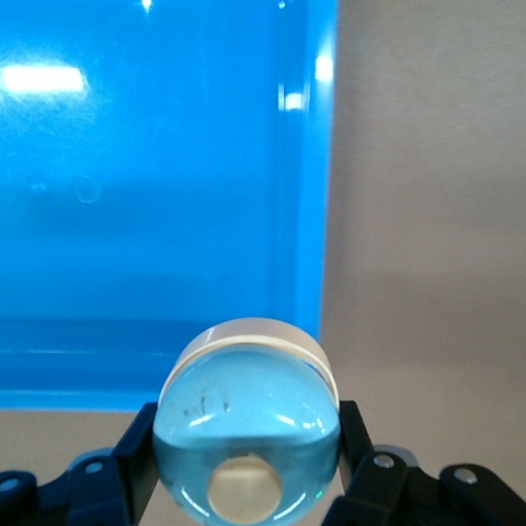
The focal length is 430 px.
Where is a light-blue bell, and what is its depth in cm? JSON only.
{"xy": [248, 429], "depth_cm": 11.4}
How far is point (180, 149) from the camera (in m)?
0.243
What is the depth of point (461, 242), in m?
0.265
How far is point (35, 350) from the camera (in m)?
0.276
